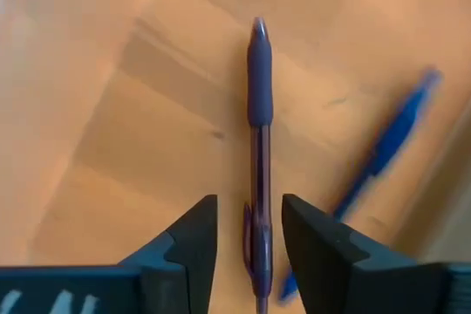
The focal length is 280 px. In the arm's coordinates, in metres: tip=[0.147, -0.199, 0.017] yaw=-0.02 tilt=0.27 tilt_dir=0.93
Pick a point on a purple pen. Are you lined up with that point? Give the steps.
Purple pen: pixel (258, 96)
Spot straight below the gripper: (239, 187)
Offset right in the image ≈ 0.006 m
Offset up in the image ≈ 0.043 m
Image right, in the arm's axes = (cos(yaw), sin(yaw)) = (cos(-0.02), sin(-0.02)) = (1.000, -0.020)
Image up, in the arm's axes = (-sin(yaw), cos(yaw)) = (0.020, 1.000)
Move = offset right · image right + offset up · image up = 0.006 · (1.000, -0.020) + 0.043 · (0.020, 1.000) = (0.007, 0.043) m
Target = tip + move = (0.147, -0.199) + (0.007, 0.043) = (0.154, -0.156) m
Length of the move = √(0.007² + 0.043²) = 0.044 m
Lined up (within 0.02 m)? 0.044 ≥ 0.02, so no
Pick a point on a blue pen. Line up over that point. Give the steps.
Blue pen: pixel (378, 166)
Spot straight below the gripper: (239, 187)
Offset right in the image ≈ 0.076 m
Offset up in the image ≈ 0.009 m
Image right, in the arm's axes = (cos(yaw), sin(yaw)) = (cos(-0.02), sin(-0.02)) = (1.000, -0.020)
Image up, in the arm's axes = (-sin(yaw), cos(yaw)) = (0.020, 1.000)
Move = offset right · image right + offset up · image up = 0.076 · (1.000, -0.020) + 0.009 · (0.020, 1.000) = (0.076, 0.007) m
Target = tip + move = (0.147, -0.199) + (0.076, 0.007) = (0.223, -0.192) m
Length of the move = √(0.076² + 0.007²) = 0.076 m
Already lined up (within 0.02 m)? 0.076 ≥ 0.02, so no
